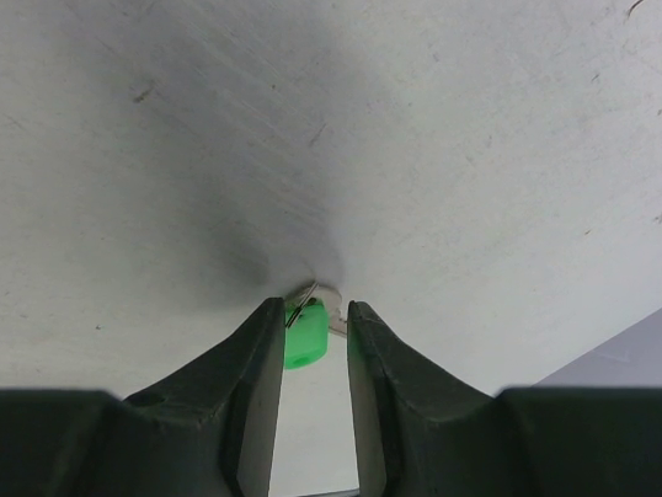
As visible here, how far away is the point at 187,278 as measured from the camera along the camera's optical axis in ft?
0.429

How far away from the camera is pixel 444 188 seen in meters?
0.145

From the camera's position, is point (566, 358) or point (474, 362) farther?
point (566, 358)

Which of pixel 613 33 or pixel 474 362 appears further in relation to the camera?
pixel 474 362

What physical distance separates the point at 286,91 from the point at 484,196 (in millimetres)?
84

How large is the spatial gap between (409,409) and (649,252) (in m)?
0.265

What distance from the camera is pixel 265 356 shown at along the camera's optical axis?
9.7 cm

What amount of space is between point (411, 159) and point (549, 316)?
199 mm

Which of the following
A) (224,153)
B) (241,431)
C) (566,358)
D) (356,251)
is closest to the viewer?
(241,431)

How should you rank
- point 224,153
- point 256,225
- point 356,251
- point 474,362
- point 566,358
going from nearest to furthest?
point 224,153 → point 256,225 → point 356,251 → point 474,362 → point 566,358

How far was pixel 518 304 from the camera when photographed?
0.816 feet

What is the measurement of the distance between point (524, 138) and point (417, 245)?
47 mm

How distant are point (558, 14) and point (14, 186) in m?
0.121

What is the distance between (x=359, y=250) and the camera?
0.153 metres

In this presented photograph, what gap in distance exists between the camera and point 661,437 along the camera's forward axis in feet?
0.103

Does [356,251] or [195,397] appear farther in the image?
[356,251]

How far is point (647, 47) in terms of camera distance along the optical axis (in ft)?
0.429

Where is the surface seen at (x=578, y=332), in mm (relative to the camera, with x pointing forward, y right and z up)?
(347, 177, -60)

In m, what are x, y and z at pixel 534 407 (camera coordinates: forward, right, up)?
(0.032, 0.014, -0.011)

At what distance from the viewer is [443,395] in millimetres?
74

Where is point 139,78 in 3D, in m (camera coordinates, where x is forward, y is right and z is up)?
(0.084, -0.033, 0.030)

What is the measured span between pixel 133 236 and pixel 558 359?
1.215 ft

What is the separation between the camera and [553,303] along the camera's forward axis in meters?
0.269
